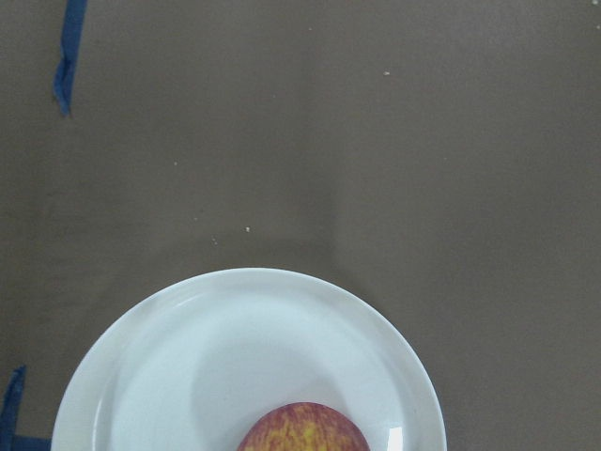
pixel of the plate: (170,366)
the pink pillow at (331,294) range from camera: pink pillow not found
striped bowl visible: no
